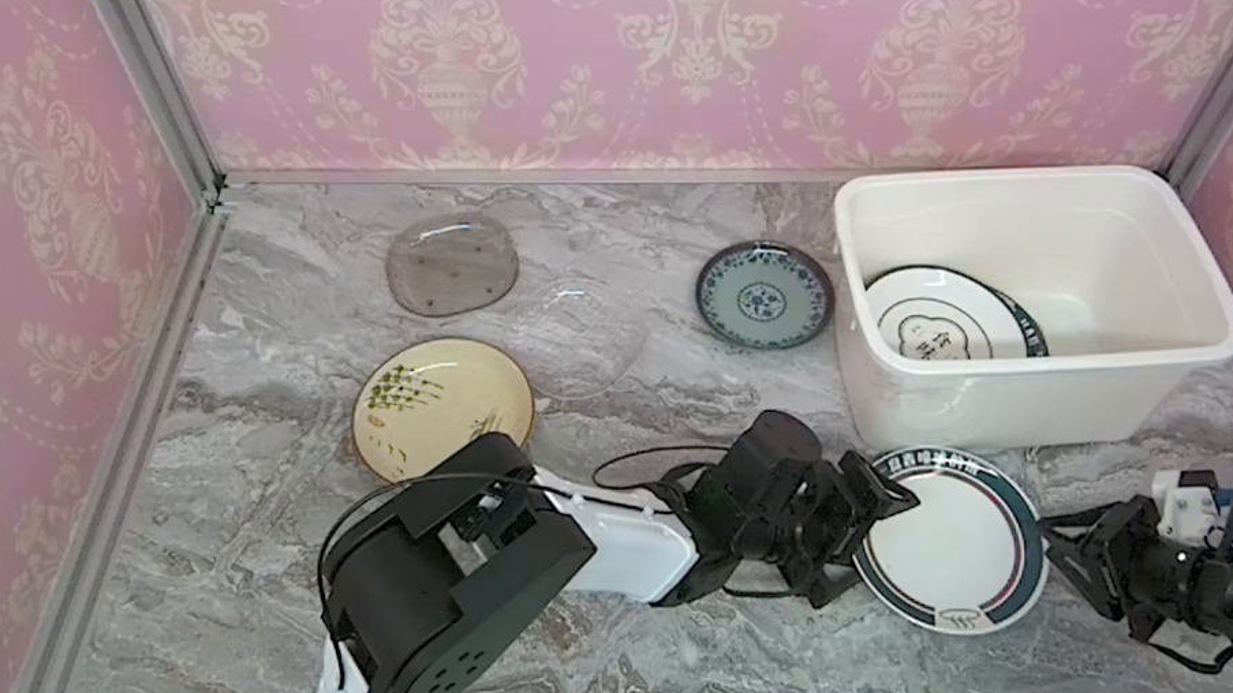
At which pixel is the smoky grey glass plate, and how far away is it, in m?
(438, 265), 1.156 m
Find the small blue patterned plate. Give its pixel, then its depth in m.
(763, 292), 1.122 m
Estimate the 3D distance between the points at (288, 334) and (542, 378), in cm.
28.4
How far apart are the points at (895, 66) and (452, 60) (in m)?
0.50
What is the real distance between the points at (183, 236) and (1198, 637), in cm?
116.7
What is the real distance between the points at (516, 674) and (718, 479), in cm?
26.9
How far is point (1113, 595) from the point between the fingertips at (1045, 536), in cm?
9.6
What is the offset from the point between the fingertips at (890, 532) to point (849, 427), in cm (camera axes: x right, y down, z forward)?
-1.4, -7.7, 11.1
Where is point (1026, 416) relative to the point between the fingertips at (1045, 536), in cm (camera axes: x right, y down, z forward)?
2.2, -9.1, 10.2
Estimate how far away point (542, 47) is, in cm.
111.8
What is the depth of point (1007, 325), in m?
1.05
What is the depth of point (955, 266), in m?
1.07
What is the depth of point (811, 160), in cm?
126.2
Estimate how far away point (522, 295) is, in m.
1.12
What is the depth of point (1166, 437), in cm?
101.3
